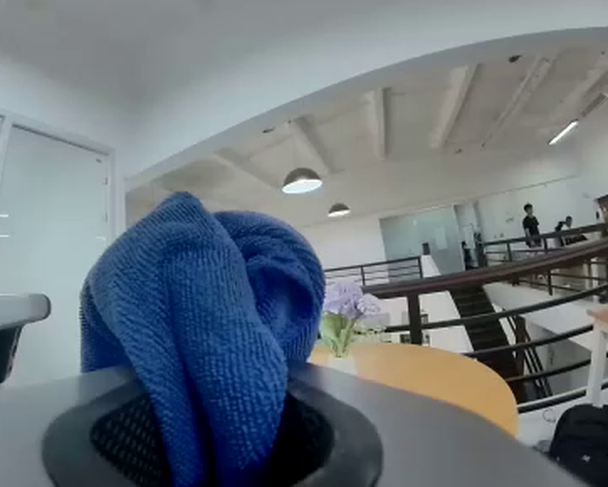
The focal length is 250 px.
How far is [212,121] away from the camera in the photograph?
5.466 feet

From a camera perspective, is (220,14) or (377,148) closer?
(220,14)

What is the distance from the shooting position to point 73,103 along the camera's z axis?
4.481 feet

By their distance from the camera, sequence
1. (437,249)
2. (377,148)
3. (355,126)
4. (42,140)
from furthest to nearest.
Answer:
(437,249), (377,148), (355,126), (42,140)

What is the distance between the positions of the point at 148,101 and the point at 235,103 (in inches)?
43.03

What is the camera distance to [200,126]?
5.557 feet

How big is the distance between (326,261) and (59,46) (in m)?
6.896

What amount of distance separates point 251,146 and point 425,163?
4588mm

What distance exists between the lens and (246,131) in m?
1.700

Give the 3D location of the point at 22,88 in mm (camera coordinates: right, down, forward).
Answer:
(-2020, -1219, 938)

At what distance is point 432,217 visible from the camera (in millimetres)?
7288

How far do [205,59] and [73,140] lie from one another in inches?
52.36

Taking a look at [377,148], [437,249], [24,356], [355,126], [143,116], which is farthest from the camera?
[437,249]

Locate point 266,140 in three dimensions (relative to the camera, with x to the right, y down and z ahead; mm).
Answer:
(-641, -1957, 4596)

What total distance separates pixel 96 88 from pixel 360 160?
5.912m

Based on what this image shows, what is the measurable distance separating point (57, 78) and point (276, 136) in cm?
371.2

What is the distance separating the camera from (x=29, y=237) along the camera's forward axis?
3.480 ft

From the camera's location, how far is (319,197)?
23.320 feet

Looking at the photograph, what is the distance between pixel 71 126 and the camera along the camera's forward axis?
53.67 inches

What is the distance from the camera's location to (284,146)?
4996 millimetres

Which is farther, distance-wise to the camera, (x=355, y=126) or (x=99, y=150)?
(x=355, y=126)

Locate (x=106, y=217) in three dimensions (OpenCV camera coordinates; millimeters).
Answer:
(-1613, -208, 1675)
